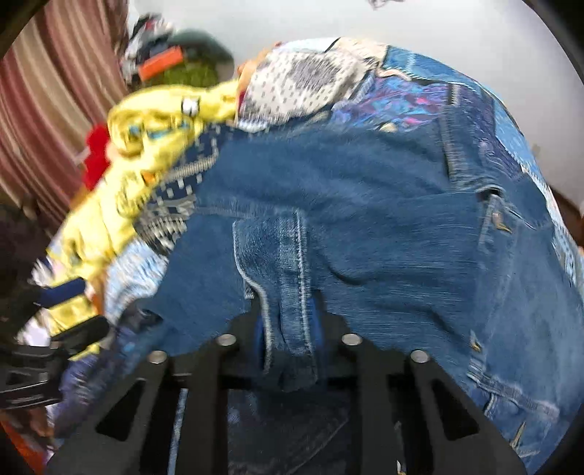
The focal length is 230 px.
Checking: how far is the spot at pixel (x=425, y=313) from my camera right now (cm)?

approximately 11.0 centimetres

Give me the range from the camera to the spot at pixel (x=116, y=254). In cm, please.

approximately 27.3 centimetres

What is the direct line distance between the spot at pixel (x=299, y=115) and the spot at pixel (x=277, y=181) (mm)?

approximately 265 millimetres

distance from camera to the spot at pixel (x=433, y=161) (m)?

approximately 0.149 metres

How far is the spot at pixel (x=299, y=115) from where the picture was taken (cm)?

approximately 36.7 centimetres

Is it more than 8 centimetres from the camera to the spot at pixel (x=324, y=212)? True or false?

true

